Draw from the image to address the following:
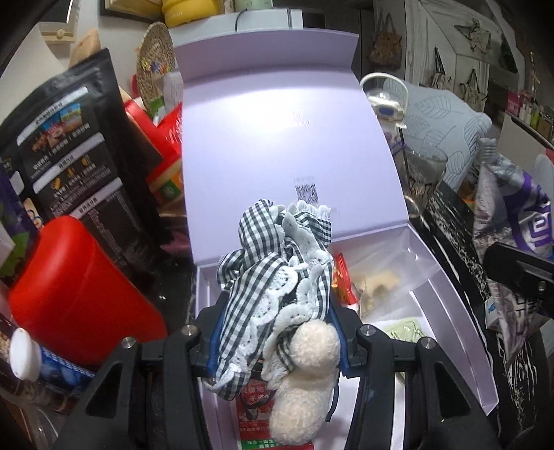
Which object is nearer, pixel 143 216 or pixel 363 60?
pixel 143 216

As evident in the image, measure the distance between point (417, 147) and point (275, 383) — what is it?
343mm

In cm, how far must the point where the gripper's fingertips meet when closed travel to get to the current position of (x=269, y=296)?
6.2

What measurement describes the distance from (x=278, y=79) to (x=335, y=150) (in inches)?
4.47

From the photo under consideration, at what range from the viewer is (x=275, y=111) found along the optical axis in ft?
0.646

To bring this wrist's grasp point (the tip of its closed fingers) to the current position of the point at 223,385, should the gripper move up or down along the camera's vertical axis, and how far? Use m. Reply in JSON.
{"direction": "down", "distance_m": 0.021}

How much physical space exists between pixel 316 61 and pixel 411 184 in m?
0.207

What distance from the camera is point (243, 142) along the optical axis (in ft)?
0.627

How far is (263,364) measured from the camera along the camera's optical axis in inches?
2.57

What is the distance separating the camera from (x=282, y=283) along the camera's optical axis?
0.237 ft

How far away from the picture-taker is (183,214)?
0.714 ft

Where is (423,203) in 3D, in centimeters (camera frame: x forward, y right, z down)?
(26.0, 22.0, -4.6)

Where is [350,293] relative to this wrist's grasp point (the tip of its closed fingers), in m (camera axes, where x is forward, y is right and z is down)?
(0.052, 0.069, 0.020)

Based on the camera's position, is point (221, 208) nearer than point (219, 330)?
No

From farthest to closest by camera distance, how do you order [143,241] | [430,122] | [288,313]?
[430,122] → [143,241] → [288,313]

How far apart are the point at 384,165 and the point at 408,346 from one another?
0.192 meters

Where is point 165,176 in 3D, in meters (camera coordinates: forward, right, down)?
(0.186, -0.110, -0.058)

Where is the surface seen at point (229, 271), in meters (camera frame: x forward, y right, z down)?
(0.095, -0.021, 0.017)

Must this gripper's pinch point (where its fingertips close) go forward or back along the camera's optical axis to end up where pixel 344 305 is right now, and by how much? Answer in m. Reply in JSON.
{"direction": "forward", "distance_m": 0.050}

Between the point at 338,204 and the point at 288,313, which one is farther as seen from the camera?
the point at 338,204

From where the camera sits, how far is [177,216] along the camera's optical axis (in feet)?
0.717

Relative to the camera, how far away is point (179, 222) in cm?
22.3

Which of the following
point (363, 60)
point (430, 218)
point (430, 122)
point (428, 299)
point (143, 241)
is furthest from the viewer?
point (363, 60)

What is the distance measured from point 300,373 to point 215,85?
0.885 feet

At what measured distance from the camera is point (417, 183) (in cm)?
23.5

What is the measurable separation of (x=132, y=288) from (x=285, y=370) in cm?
15.6

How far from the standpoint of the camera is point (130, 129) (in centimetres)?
14.6
